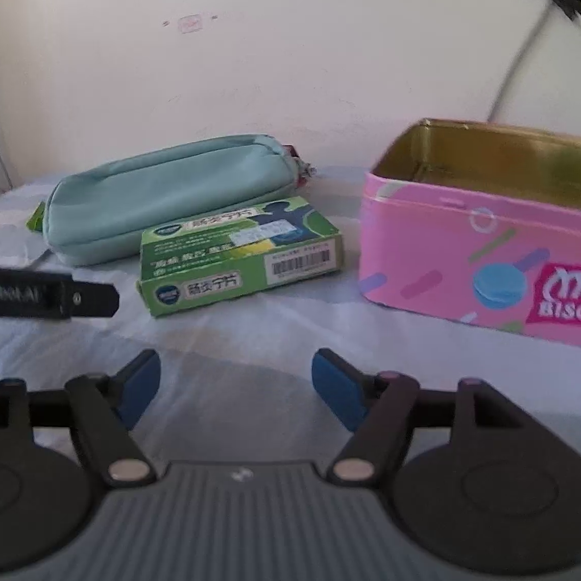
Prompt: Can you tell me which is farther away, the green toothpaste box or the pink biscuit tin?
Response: the green toothpaste box

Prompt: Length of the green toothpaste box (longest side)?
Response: approximately 12.1 centimeters

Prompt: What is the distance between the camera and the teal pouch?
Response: approximately 28.9 centimeters

